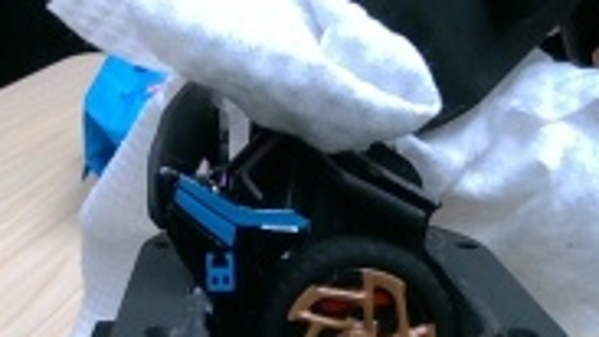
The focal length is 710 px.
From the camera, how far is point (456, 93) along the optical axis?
9.5 centimetres

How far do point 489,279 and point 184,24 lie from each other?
4.8 centimetres

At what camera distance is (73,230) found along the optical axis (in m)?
0.36

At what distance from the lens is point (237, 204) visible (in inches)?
3.28

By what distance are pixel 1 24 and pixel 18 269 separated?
1703 millimetres

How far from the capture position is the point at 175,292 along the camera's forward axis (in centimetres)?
7.9

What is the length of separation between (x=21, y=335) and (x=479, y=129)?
0.24 m

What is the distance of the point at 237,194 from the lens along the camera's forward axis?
0.279ft

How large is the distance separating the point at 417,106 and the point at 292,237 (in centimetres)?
2.3

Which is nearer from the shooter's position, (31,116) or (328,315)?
(328,315)

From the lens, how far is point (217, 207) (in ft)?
0.27

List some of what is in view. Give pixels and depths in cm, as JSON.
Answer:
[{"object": "white tissue", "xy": [538, 171], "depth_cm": 10.0}, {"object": "toy car", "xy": [322, 319], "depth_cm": 7.8}]

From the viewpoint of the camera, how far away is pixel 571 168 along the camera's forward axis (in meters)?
0.10

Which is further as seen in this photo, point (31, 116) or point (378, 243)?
point (31, 116)

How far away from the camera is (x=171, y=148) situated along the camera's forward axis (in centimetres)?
9.1

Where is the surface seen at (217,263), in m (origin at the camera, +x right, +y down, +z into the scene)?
(-0.009, 0.011, 0.081)

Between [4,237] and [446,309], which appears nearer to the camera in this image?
[446,309]

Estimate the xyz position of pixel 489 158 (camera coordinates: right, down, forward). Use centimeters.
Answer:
(2.6, -0.1, 10.1)
